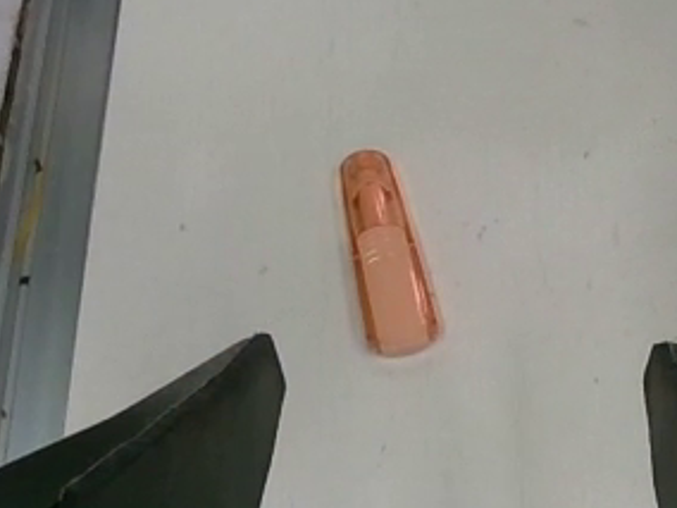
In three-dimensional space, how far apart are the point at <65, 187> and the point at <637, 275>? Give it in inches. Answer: 9.3 in
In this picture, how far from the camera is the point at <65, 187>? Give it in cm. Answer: 40.7 cm
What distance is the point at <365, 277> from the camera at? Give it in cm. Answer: 35.6 cm
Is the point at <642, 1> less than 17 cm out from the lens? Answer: Nope
